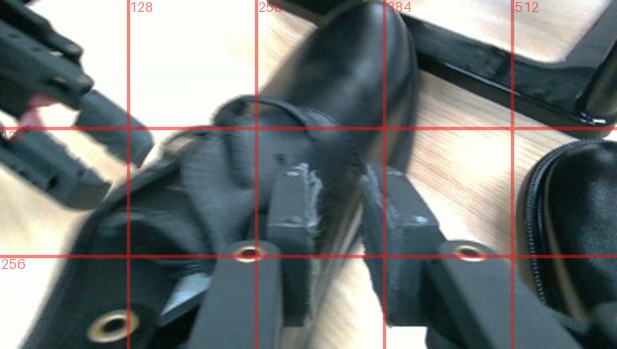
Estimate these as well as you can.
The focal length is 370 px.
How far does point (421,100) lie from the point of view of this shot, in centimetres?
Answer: 23.3
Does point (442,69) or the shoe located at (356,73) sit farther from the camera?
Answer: point (442,69)
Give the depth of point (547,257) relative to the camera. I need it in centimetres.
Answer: 14.3
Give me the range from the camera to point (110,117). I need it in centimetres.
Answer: 18.3
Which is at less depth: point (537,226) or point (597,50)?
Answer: point (537,226)
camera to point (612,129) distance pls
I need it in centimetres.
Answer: 19.5
